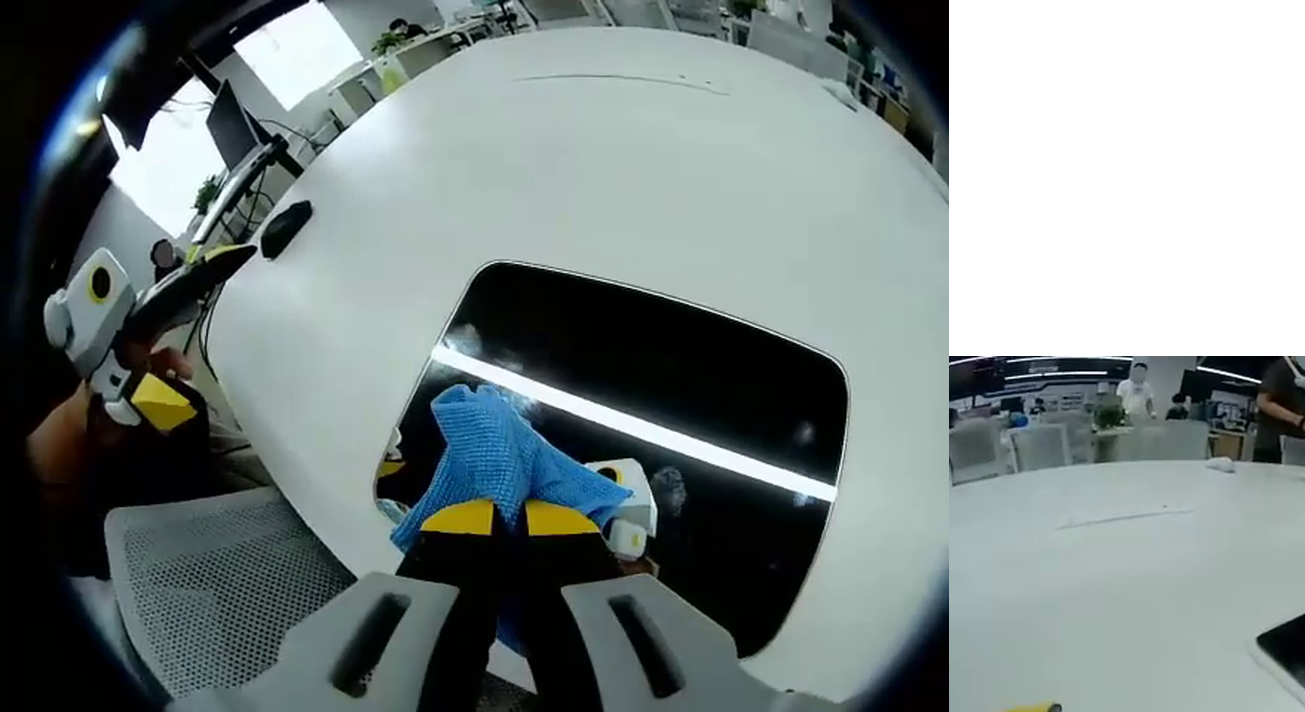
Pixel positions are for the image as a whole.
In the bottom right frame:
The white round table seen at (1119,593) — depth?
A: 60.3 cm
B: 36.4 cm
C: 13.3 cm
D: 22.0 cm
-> B
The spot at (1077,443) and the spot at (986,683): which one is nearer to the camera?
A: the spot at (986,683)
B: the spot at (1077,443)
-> A
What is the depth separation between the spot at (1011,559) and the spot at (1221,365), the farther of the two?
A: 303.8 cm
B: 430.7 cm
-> B
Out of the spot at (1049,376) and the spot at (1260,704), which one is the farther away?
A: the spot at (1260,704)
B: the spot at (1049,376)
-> B
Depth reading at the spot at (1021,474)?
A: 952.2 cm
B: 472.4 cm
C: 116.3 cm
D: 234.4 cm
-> C
